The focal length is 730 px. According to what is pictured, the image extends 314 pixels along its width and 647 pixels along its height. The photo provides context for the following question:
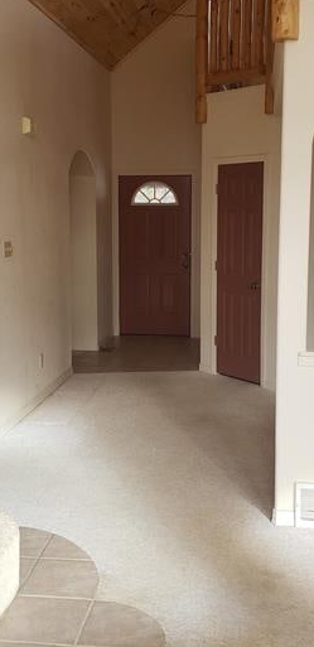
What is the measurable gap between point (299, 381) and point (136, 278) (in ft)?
18.4

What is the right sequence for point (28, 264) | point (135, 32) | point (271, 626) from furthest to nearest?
point (135, 32)
point (28, 264)
point (271, 626)

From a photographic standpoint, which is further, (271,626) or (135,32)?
(135,32)

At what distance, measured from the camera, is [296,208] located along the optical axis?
365cm

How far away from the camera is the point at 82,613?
9.71 feet

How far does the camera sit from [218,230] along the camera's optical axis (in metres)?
7.10

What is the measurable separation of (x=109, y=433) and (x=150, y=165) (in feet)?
14.8

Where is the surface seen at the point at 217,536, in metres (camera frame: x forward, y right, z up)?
(3.71, 0.30, -1.06)

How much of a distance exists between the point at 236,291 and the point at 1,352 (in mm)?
2675

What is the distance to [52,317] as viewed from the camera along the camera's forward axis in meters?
6.47

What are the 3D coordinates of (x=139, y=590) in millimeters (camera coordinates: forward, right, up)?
(3165, -76, -1136)

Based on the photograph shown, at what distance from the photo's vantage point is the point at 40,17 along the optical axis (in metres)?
5.80

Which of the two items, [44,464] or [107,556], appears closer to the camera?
[107,556]

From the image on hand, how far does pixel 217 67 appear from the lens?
6631 mm

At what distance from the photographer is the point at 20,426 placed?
17.9 feet

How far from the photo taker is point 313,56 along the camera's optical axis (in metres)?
3.52

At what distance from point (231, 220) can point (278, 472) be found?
11.7ft

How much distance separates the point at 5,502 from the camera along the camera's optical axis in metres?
4.06

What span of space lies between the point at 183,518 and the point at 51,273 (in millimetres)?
3070

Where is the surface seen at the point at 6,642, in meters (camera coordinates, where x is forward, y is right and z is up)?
(2.75, -0.55, -1.18)

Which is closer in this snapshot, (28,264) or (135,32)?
(28,264)

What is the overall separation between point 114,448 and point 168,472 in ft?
1.89

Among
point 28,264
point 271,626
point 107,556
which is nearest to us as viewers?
point 271,626
